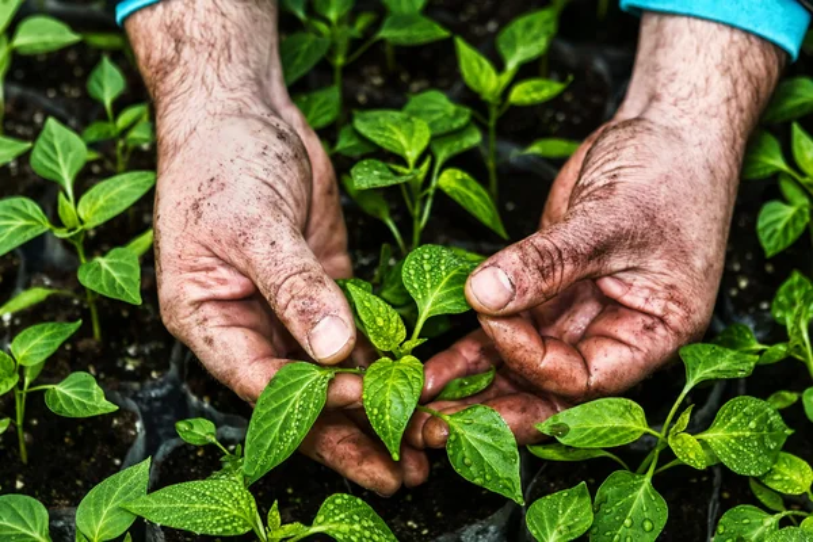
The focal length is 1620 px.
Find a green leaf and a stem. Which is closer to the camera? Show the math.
Green leaf: at (199, 507), depth ~ 69.3 cm
Stem: at (90, 294), depth ~ 83.5 cm
Depths: 69.3 < 83.5
Closer: green leaf
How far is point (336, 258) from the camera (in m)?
0.839
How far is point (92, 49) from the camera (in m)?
1.044
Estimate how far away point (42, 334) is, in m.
0.773
